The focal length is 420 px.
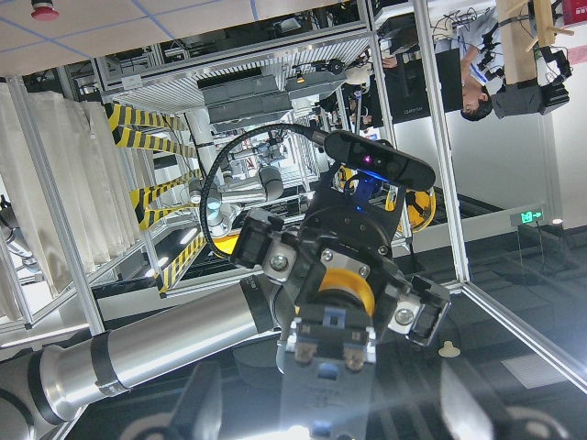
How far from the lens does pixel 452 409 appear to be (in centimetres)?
13.7

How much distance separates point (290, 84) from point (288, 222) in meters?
1.994

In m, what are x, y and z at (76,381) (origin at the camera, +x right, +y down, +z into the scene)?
(-0.235, 0.173, 0.449)

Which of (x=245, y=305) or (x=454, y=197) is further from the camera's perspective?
(x=454, y=197)

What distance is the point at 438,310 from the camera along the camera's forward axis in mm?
261

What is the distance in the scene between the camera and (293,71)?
2.102 meters

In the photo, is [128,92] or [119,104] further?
[119,104]

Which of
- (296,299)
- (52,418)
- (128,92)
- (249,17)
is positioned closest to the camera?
(296,299)

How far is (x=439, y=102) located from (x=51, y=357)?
120.6 cm

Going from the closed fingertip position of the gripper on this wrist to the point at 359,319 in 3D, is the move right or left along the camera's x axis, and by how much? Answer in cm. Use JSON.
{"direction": "right", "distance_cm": 2.2}

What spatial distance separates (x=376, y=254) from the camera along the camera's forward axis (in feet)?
0.841

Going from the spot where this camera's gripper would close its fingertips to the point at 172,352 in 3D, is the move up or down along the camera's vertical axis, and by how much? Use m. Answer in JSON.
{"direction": "down", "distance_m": 0.085}

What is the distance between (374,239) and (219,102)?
6.328 ft

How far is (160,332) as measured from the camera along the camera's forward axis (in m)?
0.458

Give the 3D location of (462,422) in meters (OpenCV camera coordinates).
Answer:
(0.050, 0.062, 0.128)

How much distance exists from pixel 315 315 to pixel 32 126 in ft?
4.472

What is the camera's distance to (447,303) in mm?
263

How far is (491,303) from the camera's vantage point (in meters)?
1.183

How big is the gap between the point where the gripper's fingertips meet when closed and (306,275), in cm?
7.0

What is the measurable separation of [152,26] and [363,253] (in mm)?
1013

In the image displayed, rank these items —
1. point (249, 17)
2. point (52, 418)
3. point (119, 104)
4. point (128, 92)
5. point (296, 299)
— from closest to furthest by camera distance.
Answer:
1. point (296, 299)
2. point (52, 418)
3. point (249, 17)
4. point (128, 92)
5. point (119, 104)

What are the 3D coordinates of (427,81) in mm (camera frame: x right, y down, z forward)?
(393, -417, 1279)

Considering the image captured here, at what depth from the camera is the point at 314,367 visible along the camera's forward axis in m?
0.236

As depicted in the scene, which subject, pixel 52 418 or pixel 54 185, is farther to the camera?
pixel 54 185

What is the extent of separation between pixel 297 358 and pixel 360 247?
76 millimetres

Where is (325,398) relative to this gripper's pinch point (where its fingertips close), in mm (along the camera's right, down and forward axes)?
(4, 43, 80)

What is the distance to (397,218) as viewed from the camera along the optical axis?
32.9cm
